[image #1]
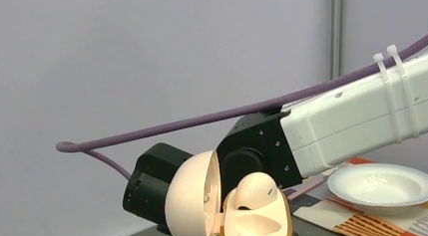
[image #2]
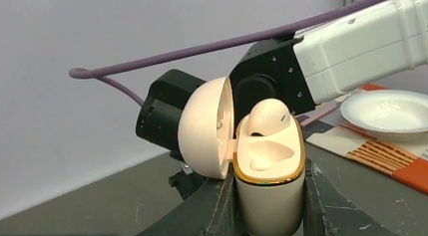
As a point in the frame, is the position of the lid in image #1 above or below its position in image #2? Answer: Below.
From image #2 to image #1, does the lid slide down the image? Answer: Yes.
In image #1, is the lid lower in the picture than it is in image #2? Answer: Yes.
